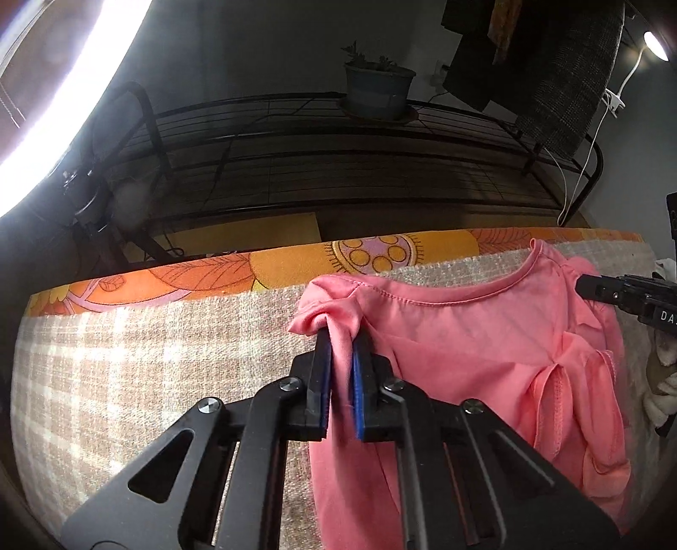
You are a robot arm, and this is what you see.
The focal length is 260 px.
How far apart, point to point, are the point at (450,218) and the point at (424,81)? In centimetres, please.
64.7
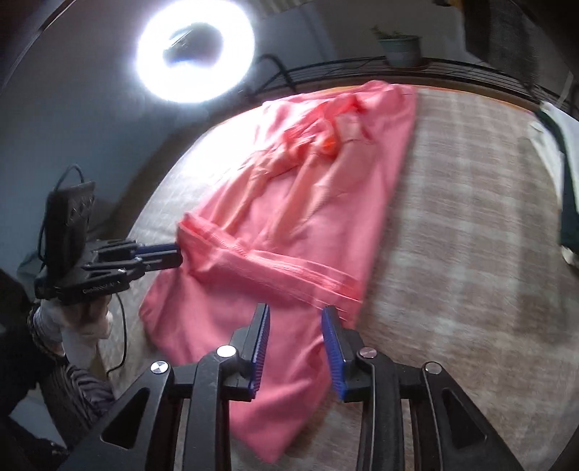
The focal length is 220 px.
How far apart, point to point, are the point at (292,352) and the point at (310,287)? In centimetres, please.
4.7
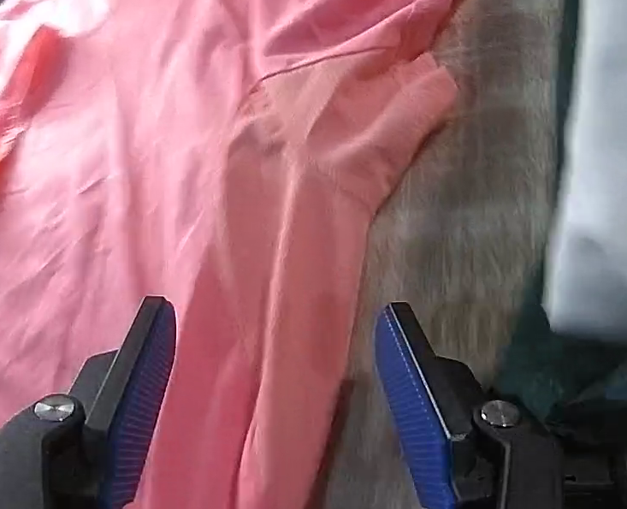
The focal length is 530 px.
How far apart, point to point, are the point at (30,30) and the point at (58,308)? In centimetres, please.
24.4
